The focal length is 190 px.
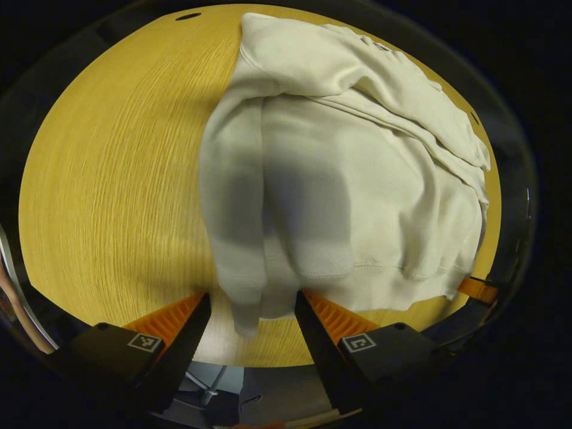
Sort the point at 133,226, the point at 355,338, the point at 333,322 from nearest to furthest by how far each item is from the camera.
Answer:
the point at 355,338 < the point at 333,322 < the point at 133,226

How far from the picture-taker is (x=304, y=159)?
0.457 ft

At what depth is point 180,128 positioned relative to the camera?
0.420 ft

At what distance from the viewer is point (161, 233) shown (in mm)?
136

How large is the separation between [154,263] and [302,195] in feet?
0.483

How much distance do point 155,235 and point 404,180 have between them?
0.246m

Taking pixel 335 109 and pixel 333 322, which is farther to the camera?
pixel 335 109

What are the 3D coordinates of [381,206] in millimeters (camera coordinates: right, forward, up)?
(94, 171, 9)

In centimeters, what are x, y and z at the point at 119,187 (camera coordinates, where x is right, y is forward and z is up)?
(-14.7, 12.1, 3.0)

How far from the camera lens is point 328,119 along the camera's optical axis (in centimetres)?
14.2

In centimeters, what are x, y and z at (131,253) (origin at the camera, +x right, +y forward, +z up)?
(-14.1, 13.1, -4.1)

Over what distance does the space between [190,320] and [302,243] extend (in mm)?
104

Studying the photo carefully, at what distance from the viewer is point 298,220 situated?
146 millimetres

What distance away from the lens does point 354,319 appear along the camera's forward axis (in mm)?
98

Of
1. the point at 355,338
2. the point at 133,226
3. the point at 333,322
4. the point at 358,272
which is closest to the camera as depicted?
the point at 355,338

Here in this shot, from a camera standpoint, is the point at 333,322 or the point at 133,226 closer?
the point at 333,322

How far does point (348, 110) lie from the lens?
142 mm

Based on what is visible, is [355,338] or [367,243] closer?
[355,338]

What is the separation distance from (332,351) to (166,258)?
0.500ft

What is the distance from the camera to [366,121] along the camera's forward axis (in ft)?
0.496

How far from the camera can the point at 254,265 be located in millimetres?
143

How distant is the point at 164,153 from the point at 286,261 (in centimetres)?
14.7

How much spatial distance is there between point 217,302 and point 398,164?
0.778 ft
